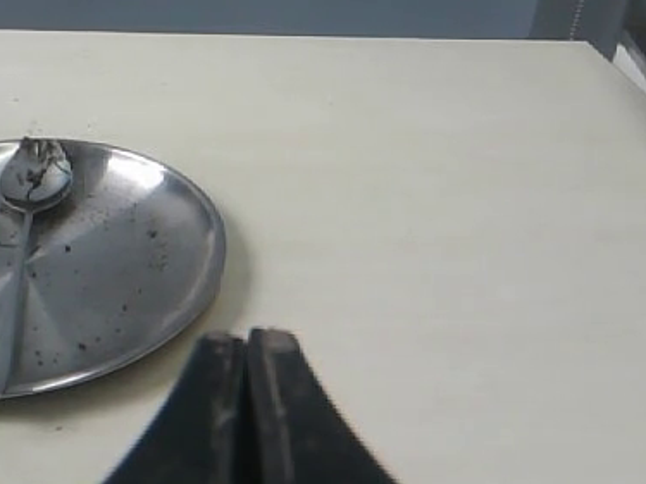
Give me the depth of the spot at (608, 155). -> about 577 mm
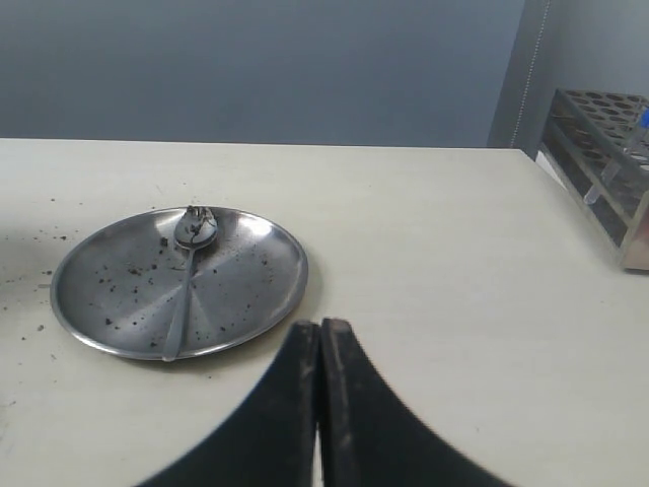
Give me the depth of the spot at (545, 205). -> about 586 mm
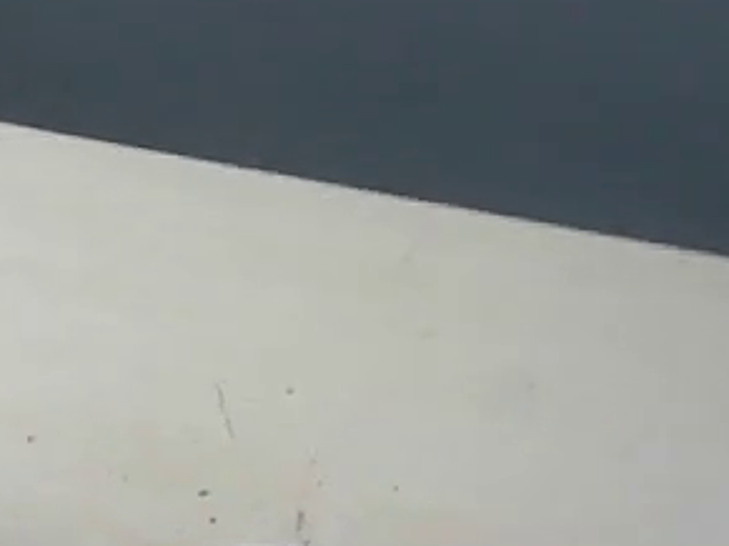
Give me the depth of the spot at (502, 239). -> about 585 mm
